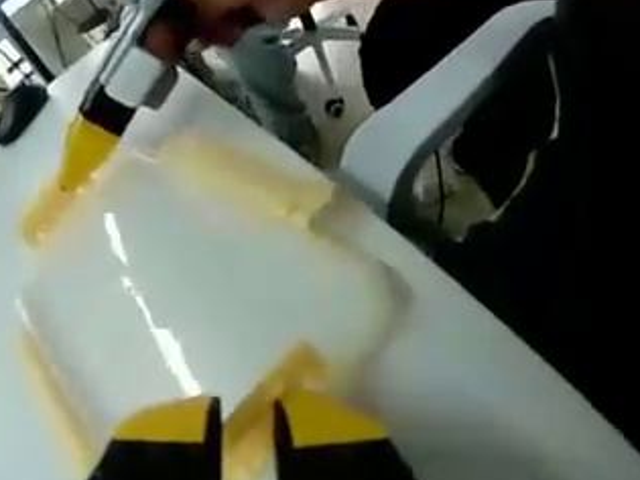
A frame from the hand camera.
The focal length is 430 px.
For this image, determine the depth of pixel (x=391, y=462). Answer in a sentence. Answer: It's roughly 8.4 centimetres from the lens.
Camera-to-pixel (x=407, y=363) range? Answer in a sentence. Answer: That's 15.6 centimetres.
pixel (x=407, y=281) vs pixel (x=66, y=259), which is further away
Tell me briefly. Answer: Probably pixel (x=66, y=259).
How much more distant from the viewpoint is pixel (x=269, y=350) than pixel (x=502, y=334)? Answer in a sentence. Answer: The gap is 2.5 centimetres.
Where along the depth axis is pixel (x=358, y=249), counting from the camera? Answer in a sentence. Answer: It's 19.0 centimetres away.
